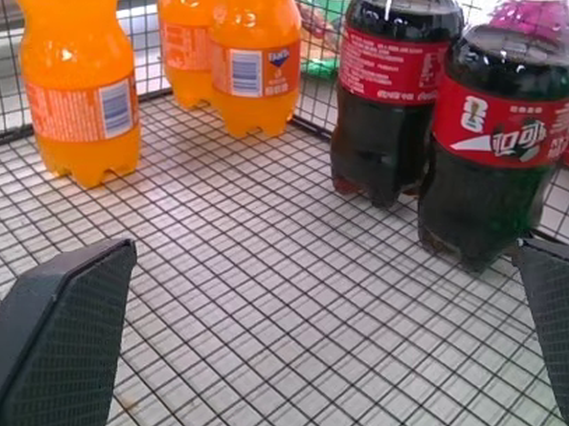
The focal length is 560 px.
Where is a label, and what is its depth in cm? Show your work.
Position in the image: (488, 130)
Edges: (498, 167), (509, 100)
Size in the image = sqrt((509 - 498)**2 + (167 - 100)**2) = 68 px
Actual size ~ 3.0 cm
Distance = focal length * actual size / size in the image = 560 * 3.0 / 68 = 24.7 cm
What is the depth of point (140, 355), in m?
0.242
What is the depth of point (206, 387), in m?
0.230
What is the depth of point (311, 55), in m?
0.496
